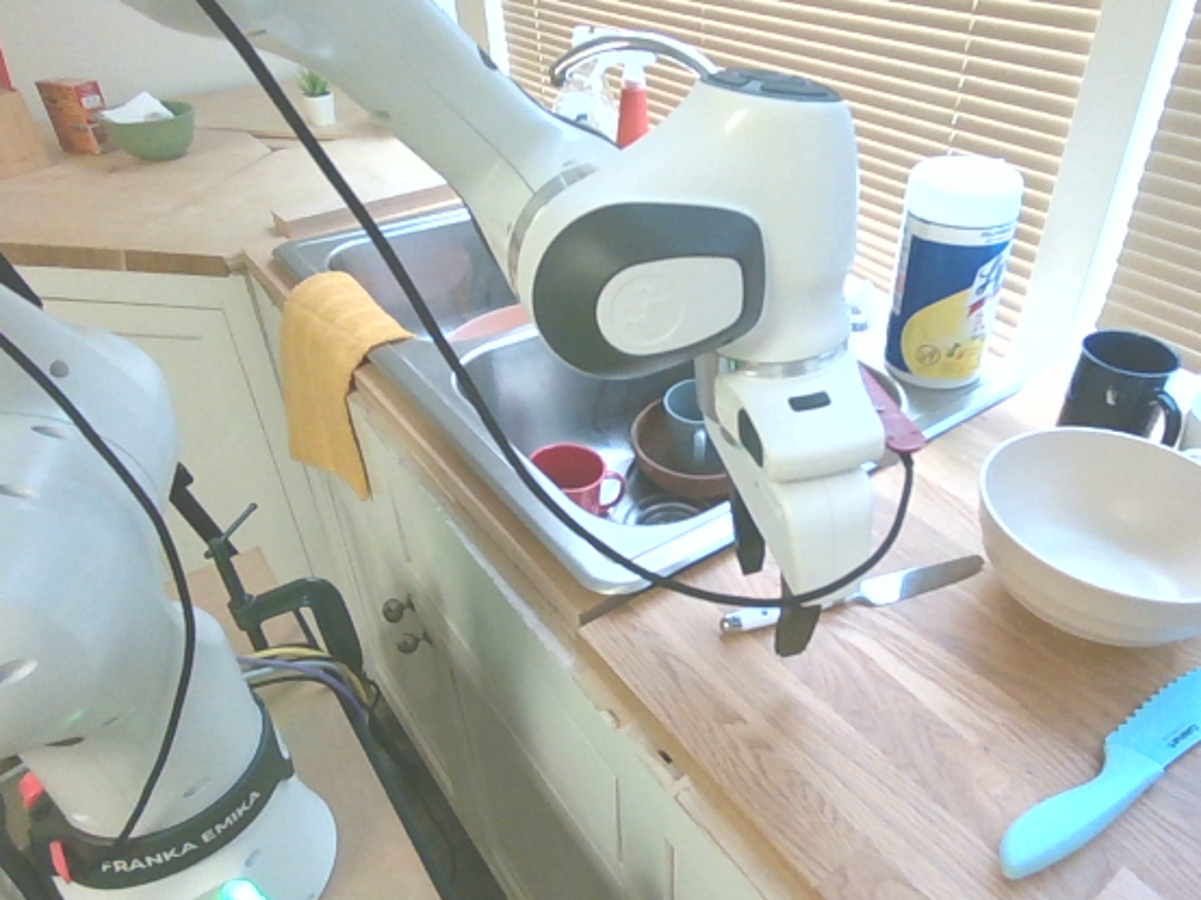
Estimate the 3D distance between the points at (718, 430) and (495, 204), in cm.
21.4
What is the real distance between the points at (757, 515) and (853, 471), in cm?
8.9
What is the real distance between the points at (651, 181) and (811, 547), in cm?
19.8
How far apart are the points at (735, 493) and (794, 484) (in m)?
0.16
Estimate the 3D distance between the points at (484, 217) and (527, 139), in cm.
4.6
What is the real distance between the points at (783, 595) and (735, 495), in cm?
9.8
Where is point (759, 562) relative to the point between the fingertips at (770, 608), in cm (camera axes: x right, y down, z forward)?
-0.4, -2.8, 2.9
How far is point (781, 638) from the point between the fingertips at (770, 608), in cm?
5.8
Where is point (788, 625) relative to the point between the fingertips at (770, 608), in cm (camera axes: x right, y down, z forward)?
0.3, -0.1, -6.6
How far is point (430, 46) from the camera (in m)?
0.40
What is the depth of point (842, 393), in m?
0.44
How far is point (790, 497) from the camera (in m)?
0.43
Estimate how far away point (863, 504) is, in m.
0.44
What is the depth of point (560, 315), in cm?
38.1
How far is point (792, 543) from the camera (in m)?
0.44
